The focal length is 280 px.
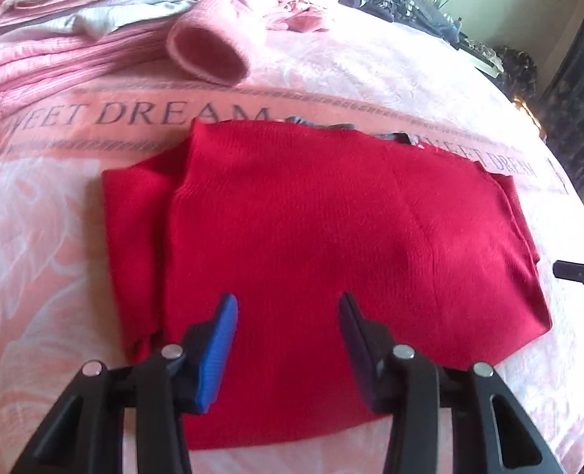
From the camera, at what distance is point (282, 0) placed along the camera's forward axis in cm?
50.5

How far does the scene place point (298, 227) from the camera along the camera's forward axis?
0.679 feet

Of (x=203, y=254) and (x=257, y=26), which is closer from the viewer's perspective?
(x=203, y=254)

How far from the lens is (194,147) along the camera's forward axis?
226 mm

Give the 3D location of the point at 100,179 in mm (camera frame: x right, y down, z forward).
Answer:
(-176, -53, 208)

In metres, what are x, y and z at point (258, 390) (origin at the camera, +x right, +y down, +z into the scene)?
(-0.020, 0.094, 0.152)

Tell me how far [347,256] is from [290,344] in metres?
0.076

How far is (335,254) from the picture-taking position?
0.665 ft

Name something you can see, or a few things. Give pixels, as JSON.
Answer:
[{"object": "bed blanket", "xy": [37, 275]}]

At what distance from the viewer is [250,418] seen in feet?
0.462

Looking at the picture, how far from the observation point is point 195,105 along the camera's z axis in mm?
277

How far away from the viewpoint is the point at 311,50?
42.7 cm

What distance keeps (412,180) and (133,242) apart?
0.842 ft

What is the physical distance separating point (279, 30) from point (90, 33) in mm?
382

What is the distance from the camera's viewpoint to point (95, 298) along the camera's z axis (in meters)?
0.159

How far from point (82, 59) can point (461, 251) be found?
1.697 ft

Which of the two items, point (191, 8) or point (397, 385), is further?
point (191, 8)

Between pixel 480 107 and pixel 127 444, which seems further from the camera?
pixel 480 107
